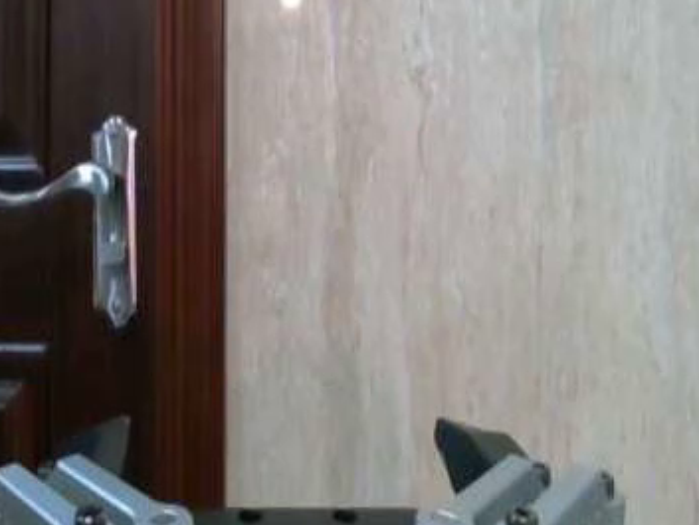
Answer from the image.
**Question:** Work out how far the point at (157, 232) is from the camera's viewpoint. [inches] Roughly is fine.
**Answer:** 19 inches

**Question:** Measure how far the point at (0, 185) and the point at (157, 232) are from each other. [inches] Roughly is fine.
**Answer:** 8 inches

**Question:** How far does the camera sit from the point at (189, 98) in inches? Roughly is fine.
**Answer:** 19 inches

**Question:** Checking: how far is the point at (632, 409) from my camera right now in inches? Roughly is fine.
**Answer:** 21 inches

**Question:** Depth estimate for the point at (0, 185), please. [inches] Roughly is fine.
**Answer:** 23 inches

